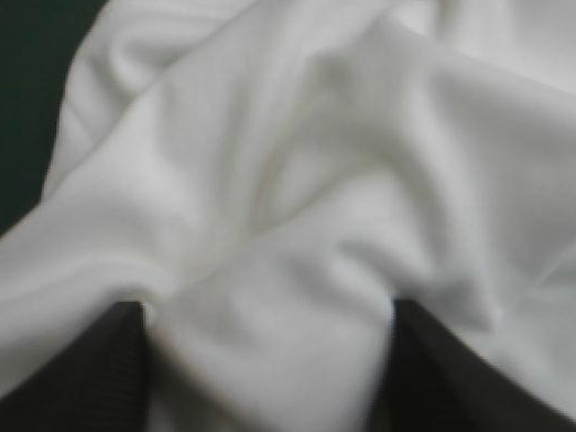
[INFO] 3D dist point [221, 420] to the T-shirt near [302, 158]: 2.4in
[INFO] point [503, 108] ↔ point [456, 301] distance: 1.8in
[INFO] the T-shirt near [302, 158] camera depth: 5.1in
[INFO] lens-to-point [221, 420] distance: 4.4in
